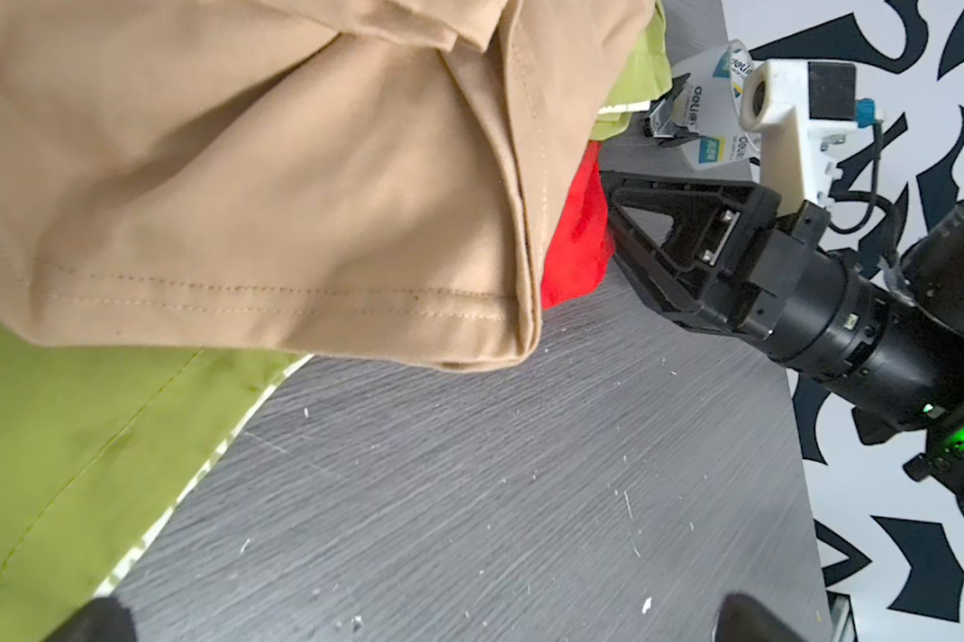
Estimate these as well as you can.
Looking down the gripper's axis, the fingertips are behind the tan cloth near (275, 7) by 0.102 meters.
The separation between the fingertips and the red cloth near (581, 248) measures 0.232 meters.
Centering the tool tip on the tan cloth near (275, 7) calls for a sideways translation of 0.032 meters to the left.
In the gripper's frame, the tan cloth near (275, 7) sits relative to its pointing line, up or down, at 0.080 meters up.
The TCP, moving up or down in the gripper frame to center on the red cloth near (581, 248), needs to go 0.028 meters down.
